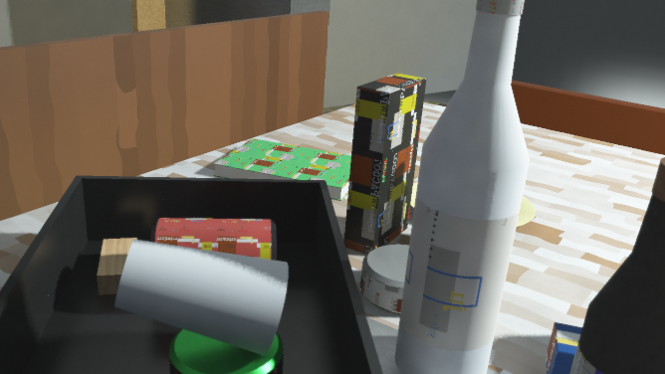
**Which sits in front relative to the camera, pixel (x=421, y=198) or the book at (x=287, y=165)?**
The nearer one is pixel (x=421, y=198).

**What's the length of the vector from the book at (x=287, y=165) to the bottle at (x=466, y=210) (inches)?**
Around 18.9 inches.

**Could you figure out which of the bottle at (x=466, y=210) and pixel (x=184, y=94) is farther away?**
That would be pixel (x=184, y=94).

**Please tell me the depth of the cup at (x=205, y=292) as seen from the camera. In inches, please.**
The camera is 16.9 inches from the cup at (x=205, y=292).

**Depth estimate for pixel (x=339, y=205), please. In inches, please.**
Roughly 32.7 inches.

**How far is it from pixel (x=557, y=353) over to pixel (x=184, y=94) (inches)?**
roughly 32.7 inches

